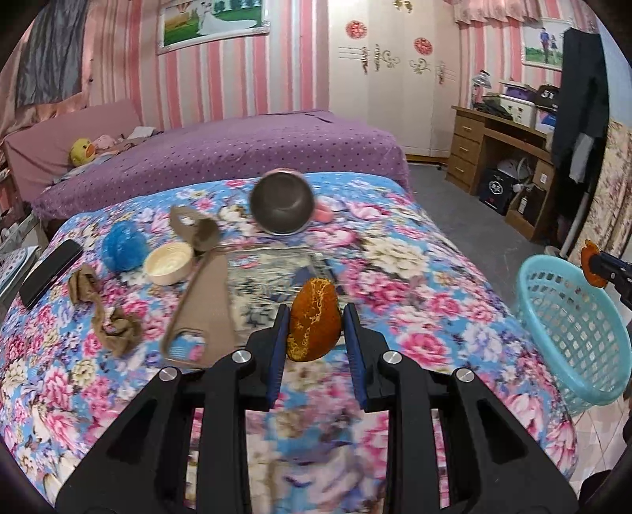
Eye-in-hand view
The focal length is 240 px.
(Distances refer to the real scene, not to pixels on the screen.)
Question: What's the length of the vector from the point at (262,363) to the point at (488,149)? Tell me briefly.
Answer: It comes to 2.198 m.

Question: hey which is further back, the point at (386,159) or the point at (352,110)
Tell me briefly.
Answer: I'd go with the point at (352,110).

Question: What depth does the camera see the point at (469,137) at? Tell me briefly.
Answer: Maybe 1.597 m.

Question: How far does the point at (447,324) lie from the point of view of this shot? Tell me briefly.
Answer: About 0.175 m.

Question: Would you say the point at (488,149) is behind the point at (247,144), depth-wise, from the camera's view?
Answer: yes

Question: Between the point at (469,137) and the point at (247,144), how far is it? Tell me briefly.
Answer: Best guess: 1.810 m.

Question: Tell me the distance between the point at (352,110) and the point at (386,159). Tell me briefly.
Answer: Just about 1.429 m.

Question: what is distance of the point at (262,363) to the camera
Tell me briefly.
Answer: I'd say 0.075 m.

